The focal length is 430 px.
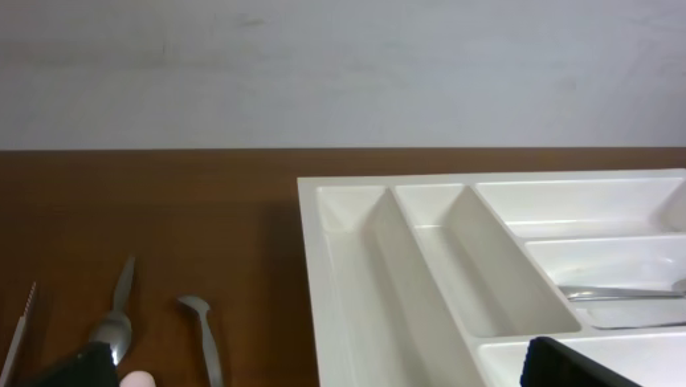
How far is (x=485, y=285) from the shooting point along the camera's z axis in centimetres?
38.2

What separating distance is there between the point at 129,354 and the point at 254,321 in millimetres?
92

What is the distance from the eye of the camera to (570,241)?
366 millimetres

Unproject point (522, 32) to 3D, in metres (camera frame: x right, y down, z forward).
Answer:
(0.236, -0.212, 0.584)

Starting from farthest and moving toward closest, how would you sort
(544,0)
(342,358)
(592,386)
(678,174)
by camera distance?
1. (544,0)
2. (678,174)
3. (342,358)
4. (592,386)

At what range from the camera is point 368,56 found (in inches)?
22.61

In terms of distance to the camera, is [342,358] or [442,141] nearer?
[342,358]

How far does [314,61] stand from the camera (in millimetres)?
569

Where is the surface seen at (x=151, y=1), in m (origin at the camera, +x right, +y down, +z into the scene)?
(-0.230, -0.230, 0.512)

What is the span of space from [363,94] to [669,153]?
47.9cm

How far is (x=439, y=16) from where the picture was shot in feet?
1.842

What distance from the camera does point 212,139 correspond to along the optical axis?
60.2 cm

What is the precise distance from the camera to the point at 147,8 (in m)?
0.514

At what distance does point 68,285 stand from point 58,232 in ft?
0.300

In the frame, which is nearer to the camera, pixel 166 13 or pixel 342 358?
pixel 342 358

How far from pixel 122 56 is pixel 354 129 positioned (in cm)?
31.7

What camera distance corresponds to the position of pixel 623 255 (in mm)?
376

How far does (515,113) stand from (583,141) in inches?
5.02

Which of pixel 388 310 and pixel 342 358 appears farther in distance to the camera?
pixel 388 310

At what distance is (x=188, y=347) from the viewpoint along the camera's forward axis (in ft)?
0.991

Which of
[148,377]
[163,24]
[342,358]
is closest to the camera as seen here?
[342,358]

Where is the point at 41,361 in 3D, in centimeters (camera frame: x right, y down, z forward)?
(-21.0, 11.6, 28.3)

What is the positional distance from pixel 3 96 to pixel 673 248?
0.764 m
